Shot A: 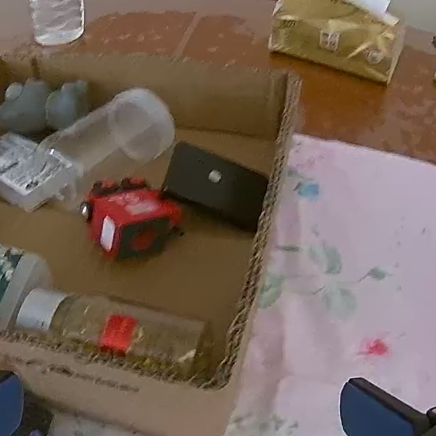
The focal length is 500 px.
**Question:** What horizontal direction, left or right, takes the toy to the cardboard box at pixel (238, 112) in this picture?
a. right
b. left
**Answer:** a. right

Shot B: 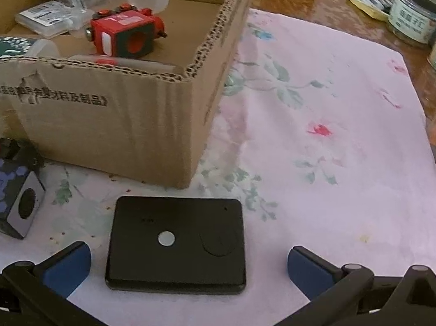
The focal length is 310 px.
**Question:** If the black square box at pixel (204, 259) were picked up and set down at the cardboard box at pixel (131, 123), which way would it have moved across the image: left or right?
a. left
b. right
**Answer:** a. left

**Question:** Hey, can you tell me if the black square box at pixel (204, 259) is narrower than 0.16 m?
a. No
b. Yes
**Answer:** b. Yes

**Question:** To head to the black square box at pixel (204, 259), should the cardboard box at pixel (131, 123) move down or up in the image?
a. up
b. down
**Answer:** b. down

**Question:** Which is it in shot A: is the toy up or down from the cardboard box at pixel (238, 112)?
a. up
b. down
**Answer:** b. down

